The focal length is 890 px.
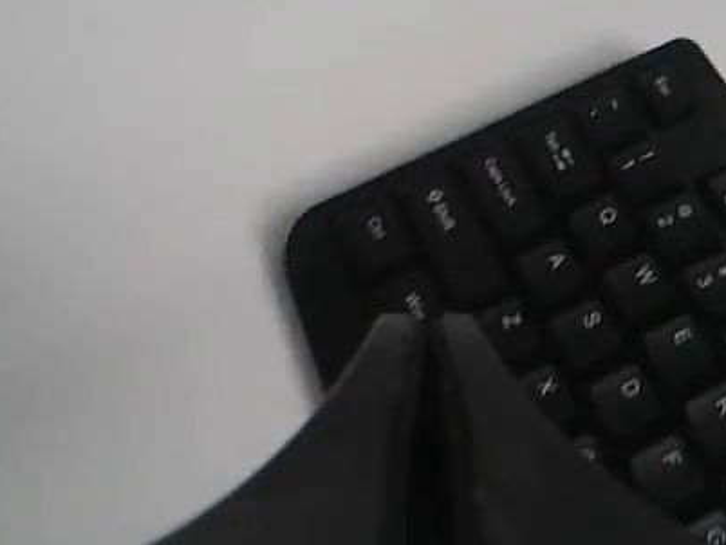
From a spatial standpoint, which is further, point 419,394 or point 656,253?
point 656,253

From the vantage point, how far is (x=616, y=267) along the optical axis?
23.8cm

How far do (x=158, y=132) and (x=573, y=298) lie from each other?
138 millimetres

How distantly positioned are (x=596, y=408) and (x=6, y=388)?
15.9 cm

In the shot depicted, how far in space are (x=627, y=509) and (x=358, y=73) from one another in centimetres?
23.2

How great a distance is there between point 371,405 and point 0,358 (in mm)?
197

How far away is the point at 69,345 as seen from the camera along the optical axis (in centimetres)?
26.0

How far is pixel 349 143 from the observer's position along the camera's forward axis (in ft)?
0.909

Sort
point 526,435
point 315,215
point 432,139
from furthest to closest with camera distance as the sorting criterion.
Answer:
point 432,139, point 315,215, point 526,435

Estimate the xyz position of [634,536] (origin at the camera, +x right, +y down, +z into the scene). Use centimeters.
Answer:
(1.9, 1.9, 6.5)

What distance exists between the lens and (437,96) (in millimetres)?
282

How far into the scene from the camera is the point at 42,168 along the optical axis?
27.8 centimetres

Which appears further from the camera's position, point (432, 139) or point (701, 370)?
point (432, 139)

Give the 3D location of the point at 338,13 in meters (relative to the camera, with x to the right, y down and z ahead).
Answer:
(-0.008, -0.087, 0.293)

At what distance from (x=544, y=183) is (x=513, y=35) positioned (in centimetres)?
6.6

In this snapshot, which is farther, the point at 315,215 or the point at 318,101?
the point at 318,101

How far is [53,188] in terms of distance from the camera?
276mm

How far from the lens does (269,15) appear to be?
0.294 metres

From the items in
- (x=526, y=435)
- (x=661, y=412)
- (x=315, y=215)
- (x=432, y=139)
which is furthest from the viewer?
(x=432, y=139)

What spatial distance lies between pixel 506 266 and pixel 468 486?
17.1cm

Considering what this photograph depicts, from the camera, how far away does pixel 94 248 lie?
0.883 ft

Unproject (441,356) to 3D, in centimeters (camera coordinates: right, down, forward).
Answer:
(0.9, 0.9, 10.2)

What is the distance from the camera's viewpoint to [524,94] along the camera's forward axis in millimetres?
281
